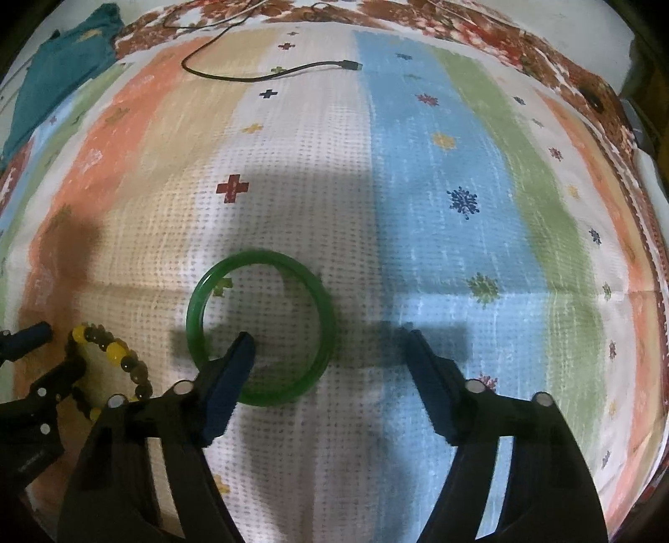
1. Which is further off, the spot at pixel x=208, y=311 or the spot at pixel x=490, y=192? Format: JSON
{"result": "spot at pixel x=490, y=192"}
2. How much distance separates the camera from the spot at pixel x=431, y=140? Report lengths in inches. Format: JSON
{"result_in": 6.5}
3. Depth order question: does the spot at pixel x=129, y=246 come after the spot at pixel x=434, y=455 going away from the camera? Format: JSON
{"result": true}
4. Say which is nearer to the lens: the spot at pixel x=168, y=290 or the spot at pixel x=524, y=232. Format: JSON
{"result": "spot at pixel x=168, y=290"}
5. Now find how far the spot at pixel x=490, y=192 is from the spot at pixel x=208, y=311. Report lengths in inches. Format: JSON
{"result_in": 7.6}
6. Find the distance between the spot at pixel x=168, y=290 and the spot at pixel x=524, y=232. Report lengths in inches. Format: JSON
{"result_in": 9.1}
